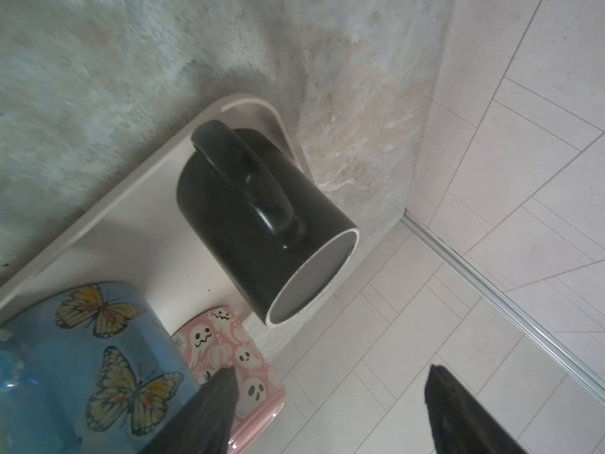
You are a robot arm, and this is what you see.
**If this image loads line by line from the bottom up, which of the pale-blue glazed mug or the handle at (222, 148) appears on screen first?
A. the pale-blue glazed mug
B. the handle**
A. the pale-blue glazed mug

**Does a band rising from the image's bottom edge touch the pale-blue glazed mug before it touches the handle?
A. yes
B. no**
A. yes

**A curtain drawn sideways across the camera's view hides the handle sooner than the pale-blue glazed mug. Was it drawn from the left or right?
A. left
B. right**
B. right

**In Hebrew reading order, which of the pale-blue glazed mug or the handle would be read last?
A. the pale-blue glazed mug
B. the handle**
A. the pale-blue glazed mug

